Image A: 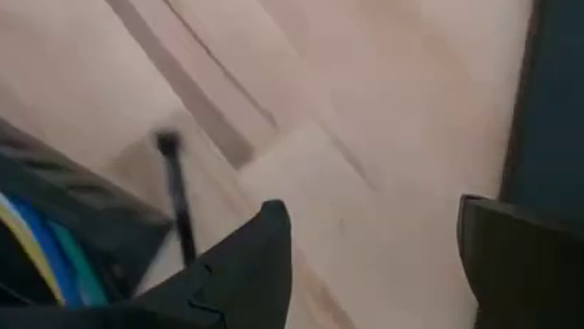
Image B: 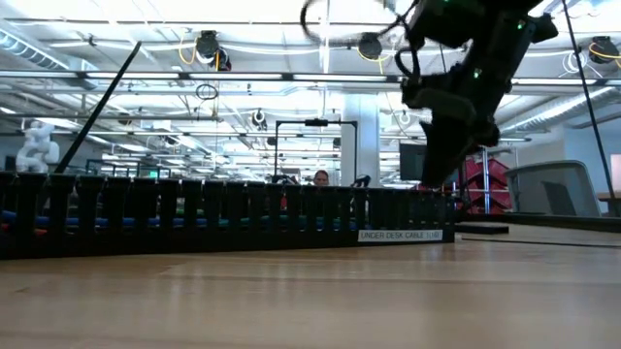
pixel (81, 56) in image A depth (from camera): 17.7 cm
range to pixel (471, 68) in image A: 16.4 cm
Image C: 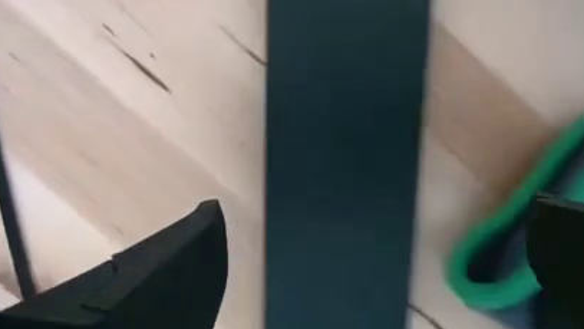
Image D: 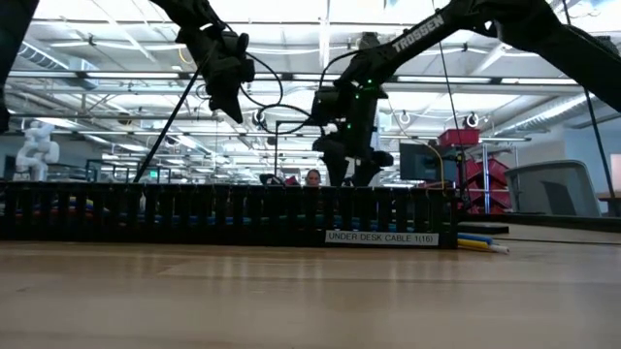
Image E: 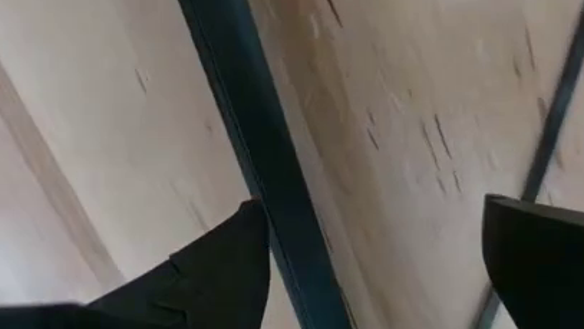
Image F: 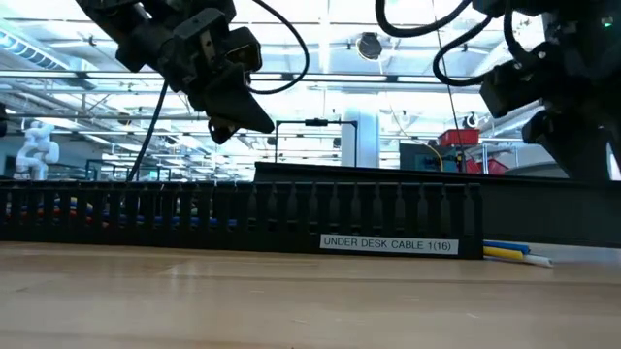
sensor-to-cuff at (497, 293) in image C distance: 13.4 cm
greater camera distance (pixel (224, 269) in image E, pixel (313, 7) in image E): pixel (313, 7) in image E
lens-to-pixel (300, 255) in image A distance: 16.5 cm
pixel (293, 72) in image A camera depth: 16.9 cm
